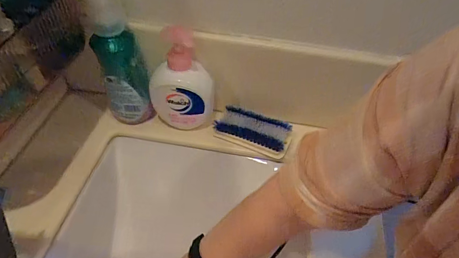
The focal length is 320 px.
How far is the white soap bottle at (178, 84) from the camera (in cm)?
52.4
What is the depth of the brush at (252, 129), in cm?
56.1
